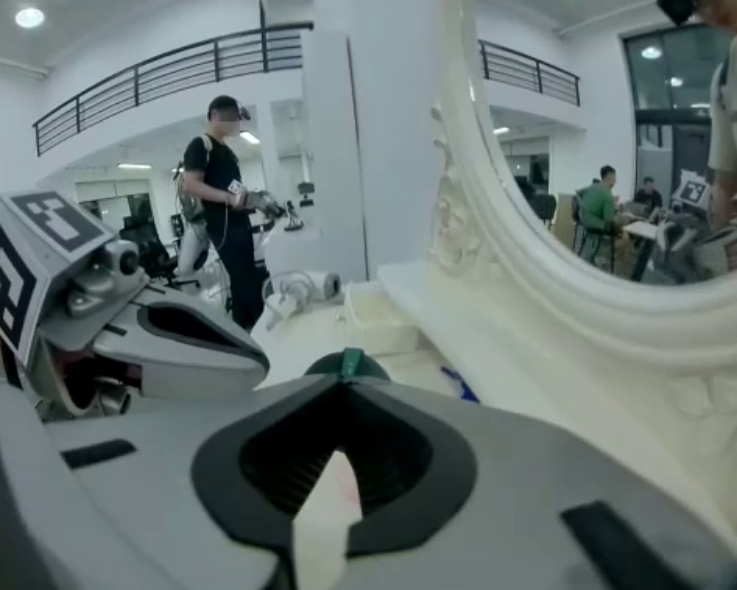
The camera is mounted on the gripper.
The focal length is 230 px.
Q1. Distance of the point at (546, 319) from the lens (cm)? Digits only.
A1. 25.0

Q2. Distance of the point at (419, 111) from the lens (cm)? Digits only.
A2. 41.4

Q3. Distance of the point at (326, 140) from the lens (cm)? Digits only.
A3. 104.7

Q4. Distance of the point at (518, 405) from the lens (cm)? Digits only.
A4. 20.0

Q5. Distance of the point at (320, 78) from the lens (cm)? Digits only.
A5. 87.9

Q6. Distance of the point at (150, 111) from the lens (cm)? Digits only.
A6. 204.2

